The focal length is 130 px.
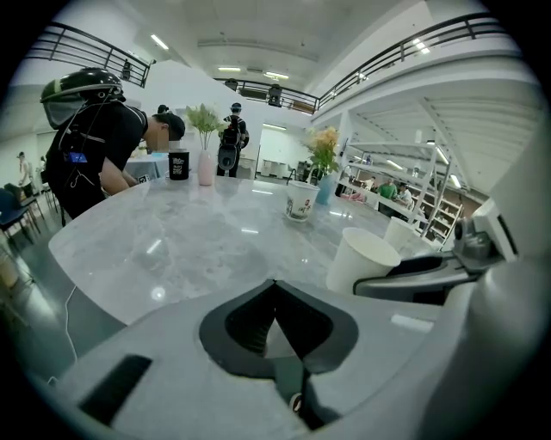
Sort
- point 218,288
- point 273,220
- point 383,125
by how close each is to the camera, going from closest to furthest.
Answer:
point 218,288 < point 273,220 < point 383,125

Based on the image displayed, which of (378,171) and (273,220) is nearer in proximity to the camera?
(273,220)

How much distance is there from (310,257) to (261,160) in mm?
5064

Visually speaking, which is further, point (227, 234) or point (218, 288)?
point (227, 234)

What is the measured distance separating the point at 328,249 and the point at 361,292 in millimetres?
134

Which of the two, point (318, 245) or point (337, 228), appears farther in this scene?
point (337, 228)

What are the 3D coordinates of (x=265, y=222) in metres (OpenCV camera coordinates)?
(-0.022, 0.011, 0.280)

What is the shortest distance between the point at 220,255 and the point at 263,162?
5.11 meters

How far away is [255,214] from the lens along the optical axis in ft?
1.00

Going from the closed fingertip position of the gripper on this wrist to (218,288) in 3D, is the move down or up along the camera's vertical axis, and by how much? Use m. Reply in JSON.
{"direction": "down", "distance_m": 0.023}

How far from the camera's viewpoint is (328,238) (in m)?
0.27

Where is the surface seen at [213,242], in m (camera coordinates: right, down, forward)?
(-0.094, 0.039, 0.185)

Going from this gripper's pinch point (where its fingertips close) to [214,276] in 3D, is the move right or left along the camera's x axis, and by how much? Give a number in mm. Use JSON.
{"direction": "left", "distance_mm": 78}

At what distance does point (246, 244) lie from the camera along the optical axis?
0.20 m

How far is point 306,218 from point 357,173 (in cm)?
331.9

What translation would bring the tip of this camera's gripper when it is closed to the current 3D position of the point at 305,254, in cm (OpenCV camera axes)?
(4.0, 0.9, 9.5)

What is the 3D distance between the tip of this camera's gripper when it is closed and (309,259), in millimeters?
98

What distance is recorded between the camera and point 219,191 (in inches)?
16.11

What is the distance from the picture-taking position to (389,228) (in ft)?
0.92

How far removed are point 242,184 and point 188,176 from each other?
238 millimetres

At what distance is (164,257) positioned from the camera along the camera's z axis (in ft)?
0.44

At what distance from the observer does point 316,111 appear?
3888mm

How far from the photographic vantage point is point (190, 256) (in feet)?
0.49

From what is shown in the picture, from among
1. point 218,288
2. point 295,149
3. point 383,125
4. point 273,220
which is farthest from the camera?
point 295,149

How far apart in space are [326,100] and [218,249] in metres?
5.30

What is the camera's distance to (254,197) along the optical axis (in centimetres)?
41.9

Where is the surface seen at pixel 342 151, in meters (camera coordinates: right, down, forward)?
(1.463, -1.444, 2.514)
